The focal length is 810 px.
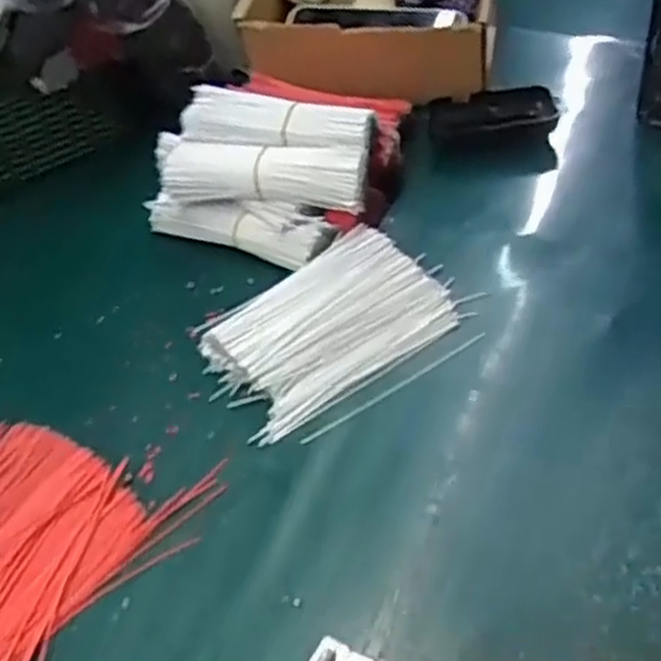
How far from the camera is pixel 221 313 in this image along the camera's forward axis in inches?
22.91

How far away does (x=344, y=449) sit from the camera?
1.611 ft

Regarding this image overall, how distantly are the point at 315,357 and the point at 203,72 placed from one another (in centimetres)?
35.7

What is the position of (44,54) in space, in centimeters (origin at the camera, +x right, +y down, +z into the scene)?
(-22.8, -22.2, 67.4)

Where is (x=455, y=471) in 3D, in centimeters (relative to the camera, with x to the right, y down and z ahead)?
(7.4, 8.3, 47.5)

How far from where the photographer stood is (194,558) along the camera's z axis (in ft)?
1.499

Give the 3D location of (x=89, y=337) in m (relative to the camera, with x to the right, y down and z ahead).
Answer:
(-0.170, 0.005, 0.599)

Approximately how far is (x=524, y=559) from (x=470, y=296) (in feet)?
0.649

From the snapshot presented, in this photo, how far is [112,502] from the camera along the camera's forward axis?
1.585 ft

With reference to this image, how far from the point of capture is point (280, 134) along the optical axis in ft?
2.028

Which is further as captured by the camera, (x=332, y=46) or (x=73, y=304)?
(x=332, y=46)

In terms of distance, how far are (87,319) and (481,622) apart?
359 millimetres

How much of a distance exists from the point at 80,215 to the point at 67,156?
0.242ft

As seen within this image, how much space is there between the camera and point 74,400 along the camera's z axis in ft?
1.828

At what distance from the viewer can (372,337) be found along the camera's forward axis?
541 mm

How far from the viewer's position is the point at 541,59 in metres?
0.775

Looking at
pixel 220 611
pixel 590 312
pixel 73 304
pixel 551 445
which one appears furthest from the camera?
pixel 73 304

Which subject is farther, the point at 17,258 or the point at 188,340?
the point at 17,258

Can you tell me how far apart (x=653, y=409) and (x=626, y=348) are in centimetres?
5.1

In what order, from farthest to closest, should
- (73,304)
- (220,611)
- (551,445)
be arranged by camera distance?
1. (73,304)
2. (551,445)
3. (220,611)

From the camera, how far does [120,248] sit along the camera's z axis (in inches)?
25.93

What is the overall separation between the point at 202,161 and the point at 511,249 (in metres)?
0.240
